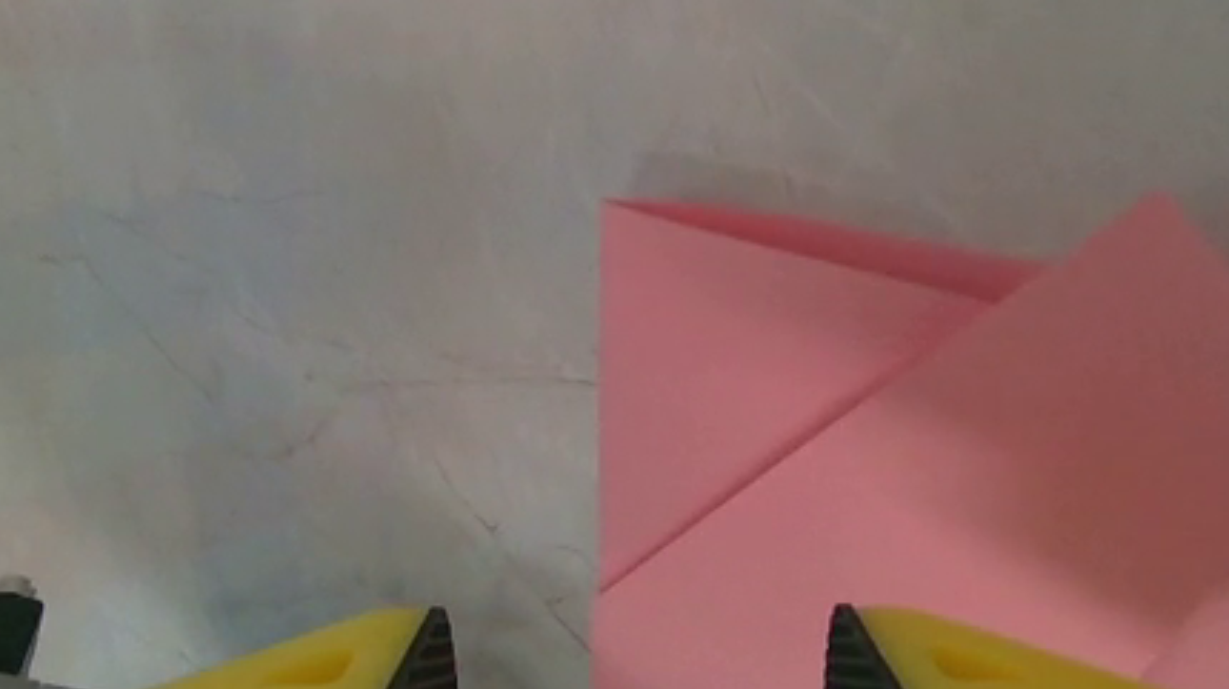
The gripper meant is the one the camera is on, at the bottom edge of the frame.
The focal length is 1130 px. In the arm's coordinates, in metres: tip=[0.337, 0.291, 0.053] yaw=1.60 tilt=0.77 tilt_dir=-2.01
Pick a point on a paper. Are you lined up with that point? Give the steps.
Paper: at (1007, 496)
Where the gripper would land, going straight down: (886, 518)
Error right in the image: about 0.014 m
Error up in the image: about 0.006 m
Image right, in the arm's axes = (cos(yaw), sin(yaw)) = (cos(1.60), sin(1.60)) = (-0.029, 1.000)
Image up, in the arm's axes = (-sin(yaw), cos(yaw)) = (-1.000, -0.029)
Move = error right * image right + error up * image up = 0.014 * (-0.029, 1.000) + 0.006 * (-1.000, -0.029) = (-0.006, 0.014) m
Goal = tip + move = (0.337, 0.291) + (-0.006, 0.014) = (0.331, 0.305) m
Length of the move = sqrt((-0.006)^2 + 0.014^2) = 0.015 m
Lined up (within 0.02 m)? 0.015 < 0.02, so yes
